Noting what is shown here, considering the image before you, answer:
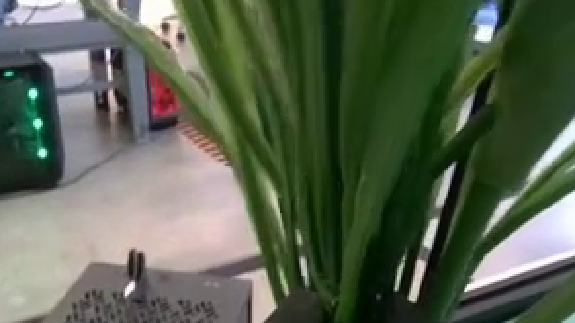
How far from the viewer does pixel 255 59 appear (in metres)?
0.10

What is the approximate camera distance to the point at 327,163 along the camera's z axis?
0.327ft

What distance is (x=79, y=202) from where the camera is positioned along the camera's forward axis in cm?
236.3

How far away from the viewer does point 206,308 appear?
0.85 m

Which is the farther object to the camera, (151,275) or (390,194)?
(151,275)

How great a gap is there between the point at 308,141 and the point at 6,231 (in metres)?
2.28

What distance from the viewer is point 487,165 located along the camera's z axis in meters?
0.10

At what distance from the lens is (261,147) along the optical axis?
0.11m

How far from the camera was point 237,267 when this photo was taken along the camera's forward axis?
1.99 meters

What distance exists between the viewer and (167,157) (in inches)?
109.52

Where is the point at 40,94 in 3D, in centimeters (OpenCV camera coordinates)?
(-90.1, -23.9, 232.6)

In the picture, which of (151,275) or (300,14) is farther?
(151,275)

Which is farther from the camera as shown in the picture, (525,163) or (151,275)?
(151,275)

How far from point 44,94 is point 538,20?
2.43 meters

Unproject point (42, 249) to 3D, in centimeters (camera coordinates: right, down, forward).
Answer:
(-80.7, 29.1, 206.2)

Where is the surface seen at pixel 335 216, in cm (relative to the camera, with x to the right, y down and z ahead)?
(0.8, 0.9, 10.2)

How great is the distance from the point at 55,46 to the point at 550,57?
2561mm

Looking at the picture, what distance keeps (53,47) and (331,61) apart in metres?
2.55

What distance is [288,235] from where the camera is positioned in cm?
10.7

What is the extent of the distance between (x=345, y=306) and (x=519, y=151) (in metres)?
0.04

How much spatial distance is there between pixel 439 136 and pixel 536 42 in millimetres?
20
